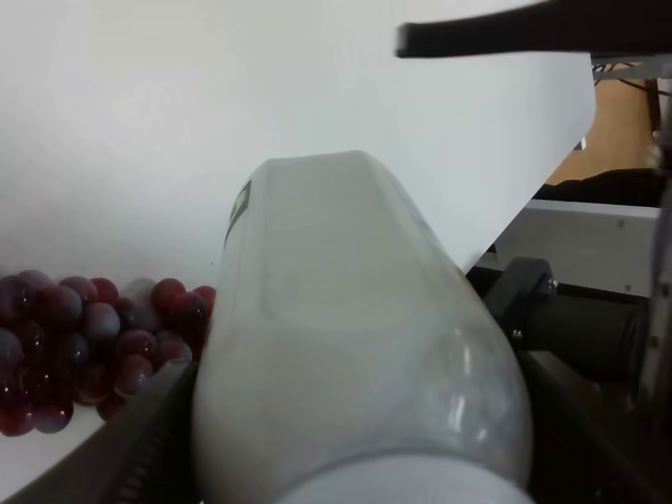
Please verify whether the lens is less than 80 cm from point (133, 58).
Yes.
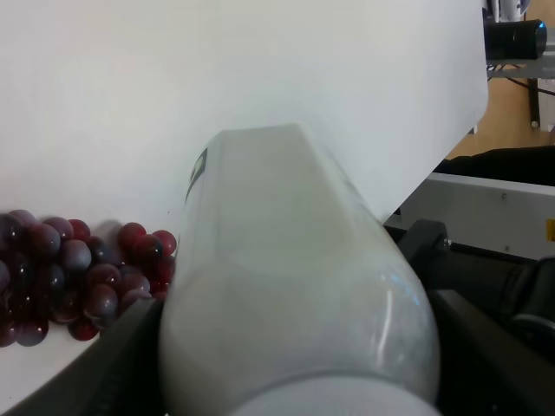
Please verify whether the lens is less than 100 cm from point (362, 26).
Yes.
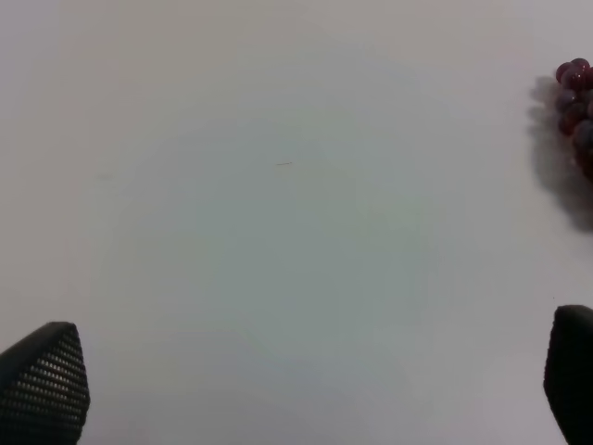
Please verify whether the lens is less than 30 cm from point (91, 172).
No.
